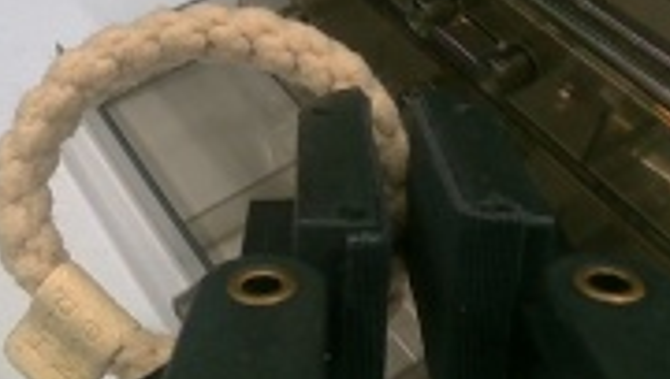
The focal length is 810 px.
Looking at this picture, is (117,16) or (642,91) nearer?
(642,91)

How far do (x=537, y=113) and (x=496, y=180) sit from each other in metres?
0.119

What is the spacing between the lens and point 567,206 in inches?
7.79

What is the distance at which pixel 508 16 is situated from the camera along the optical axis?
0.610 ft

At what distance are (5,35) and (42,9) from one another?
2.0cm

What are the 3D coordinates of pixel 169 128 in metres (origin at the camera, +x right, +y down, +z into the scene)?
(-0.059, -0.022, 0.284)

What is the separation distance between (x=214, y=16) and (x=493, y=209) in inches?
1.53

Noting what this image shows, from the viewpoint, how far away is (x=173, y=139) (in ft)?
0.920

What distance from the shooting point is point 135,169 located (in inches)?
9.49

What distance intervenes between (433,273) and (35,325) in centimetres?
4.7

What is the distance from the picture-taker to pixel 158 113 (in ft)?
0.943

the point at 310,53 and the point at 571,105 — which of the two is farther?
the point at 571,105

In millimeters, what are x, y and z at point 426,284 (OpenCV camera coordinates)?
(9, 9, 84)

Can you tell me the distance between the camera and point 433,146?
85mm

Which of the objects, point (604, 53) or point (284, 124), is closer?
point (604, 53)

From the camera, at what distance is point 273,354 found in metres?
0.062

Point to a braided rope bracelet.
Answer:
(128, 76)

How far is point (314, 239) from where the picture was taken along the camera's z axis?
0.073 m
